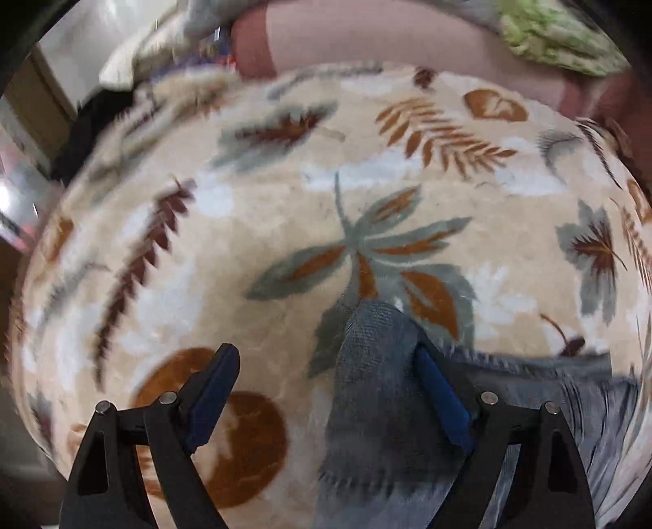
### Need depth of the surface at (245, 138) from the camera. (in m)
0.246m.

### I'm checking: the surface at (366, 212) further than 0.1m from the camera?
Yep.

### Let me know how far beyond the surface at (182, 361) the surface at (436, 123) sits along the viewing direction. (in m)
0.078m.

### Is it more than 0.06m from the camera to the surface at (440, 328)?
Yep.

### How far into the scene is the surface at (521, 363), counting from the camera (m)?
0.123m.

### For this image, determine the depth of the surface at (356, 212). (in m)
0.185m.

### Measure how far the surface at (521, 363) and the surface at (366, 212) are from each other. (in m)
0.159m.

